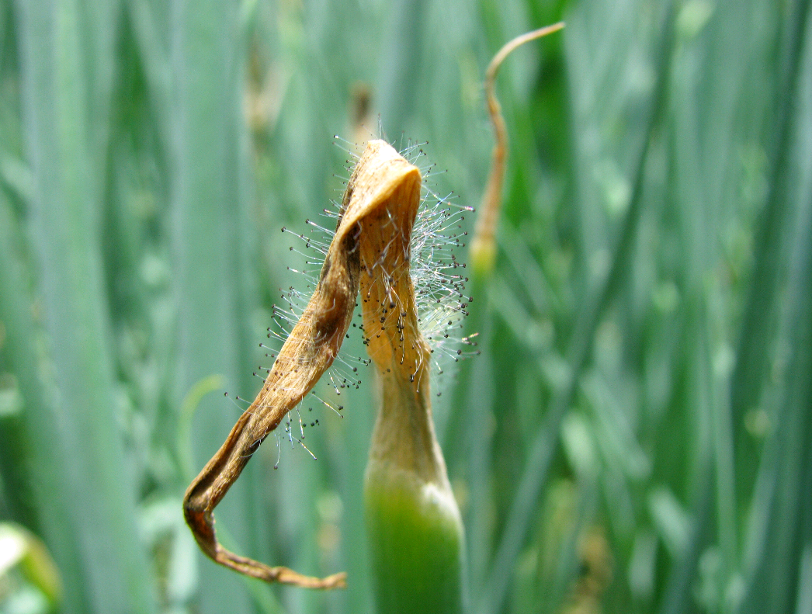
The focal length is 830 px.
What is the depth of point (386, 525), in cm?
7.9
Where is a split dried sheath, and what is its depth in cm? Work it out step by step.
Position in the image: (310, 345)
Opposite edges: (216, 560), (398, 154)
Size in pixels = √((398 − 216)² + (560 − 154)²) = 445 px
True size ≈ 3.8 cm
Depth = focal length × true size / size in pixels = 830 × 3.8 / 445 = 7.1 cm
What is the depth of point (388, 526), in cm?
7.9
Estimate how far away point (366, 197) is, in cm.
7.0
